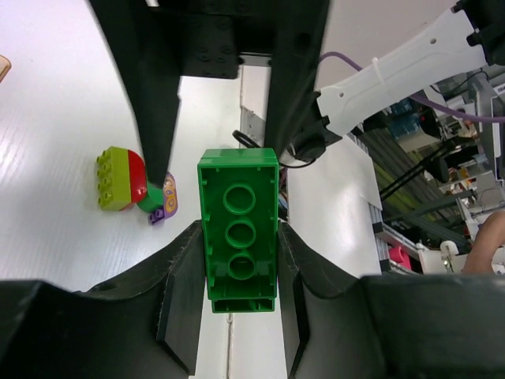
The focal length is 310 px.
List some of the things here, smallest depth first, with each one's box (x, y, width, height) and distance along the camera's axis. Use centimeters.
purple toy block: [148, 208, 17, 17]; 35.7 cm
red toy block: [389, 246, 22, 24]; 90.8 cm

